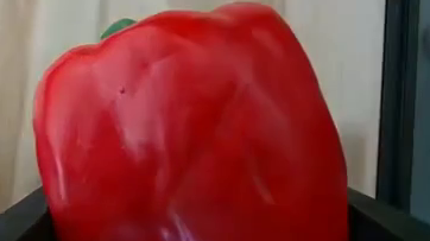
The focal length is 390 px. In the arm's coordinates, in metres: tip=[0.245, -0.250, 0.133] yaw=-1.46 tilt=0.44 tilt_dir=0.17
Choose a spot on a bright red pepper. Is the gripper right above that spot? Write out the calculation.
Bright red pepper: pixel (194, 171)
Going straight down, the gripper lands at: (195, 194)
Offset right in the image ≈ -0.003 m
Offset up in the image ≈ 0.008 m
Image right, in the arm's axes = (cos(yaw), sin(yaw)) = (cos(-1.46), sin(-1.46)) = (0.111, -0.994)
Image up, in the arm's axes = (-sin(yaw), cos(yaw)) = (0.994, 0.111)
Move = offset right · image right + offset up · image up = -0.003 · (0.111, -0.994) + 0.008 · (0.994, 0.111) = (0.008, 0.004) m
New position = tip + move = (0.245, -0.250) + (0.008, 0.004) = (0.253, -0.246) m
Length of the move = √(0.008² + 0.004²) = 0.009 m
Lined up (within 0.02 m)? 0.009 < 0.02, so yes
